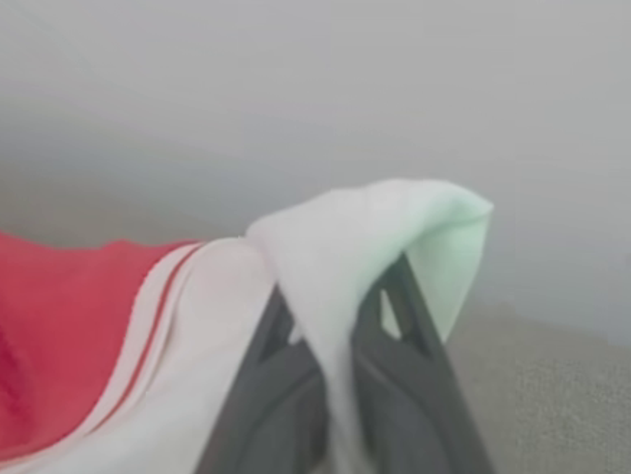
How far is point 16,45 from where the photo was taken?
2.110 ft

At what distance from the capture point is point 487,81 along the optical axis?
526 mm

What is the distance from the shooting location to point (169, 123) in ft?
2.158

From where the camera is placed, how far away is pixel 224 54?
0.579 m

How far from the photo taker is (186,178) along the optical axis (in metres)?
0.706

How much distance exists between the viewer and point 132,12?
22.74 inches

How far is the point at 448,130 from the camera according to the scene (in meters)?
0.572

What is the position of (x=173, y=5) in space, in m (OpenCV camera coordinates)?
(-0.115, -0.186, 0.558)

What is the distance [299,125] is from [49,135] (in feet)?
0.910

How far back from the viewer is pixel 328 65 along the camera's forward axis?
55.7 centimetres

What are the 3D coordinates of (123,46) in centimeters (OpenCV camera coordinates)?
(-16.8, -16.5, 60.8)

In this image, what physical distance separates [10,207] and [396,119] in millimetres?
315

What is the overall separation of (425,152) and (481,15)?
0.141m

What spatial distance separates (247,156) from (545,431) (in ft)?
1.145

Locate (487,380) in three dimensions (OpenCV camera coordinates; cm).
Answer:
(10.7, 8.8, 46.3)

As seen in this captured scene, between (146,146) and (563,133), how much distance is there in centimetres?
38.6

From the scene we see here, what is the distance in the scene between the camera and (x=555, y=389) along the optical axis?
1.523 ft
